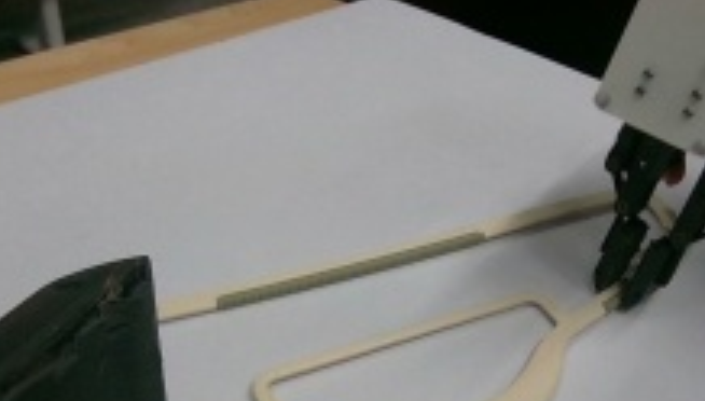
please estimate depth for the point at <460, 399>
Around 29.4 cm.

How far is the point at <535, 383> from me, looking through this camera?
Around 30.4 cm.

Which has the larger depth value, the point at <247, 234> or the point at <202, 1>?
The point at <202, 1>.

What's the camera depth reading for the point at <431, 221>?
Around 40.2 cm.

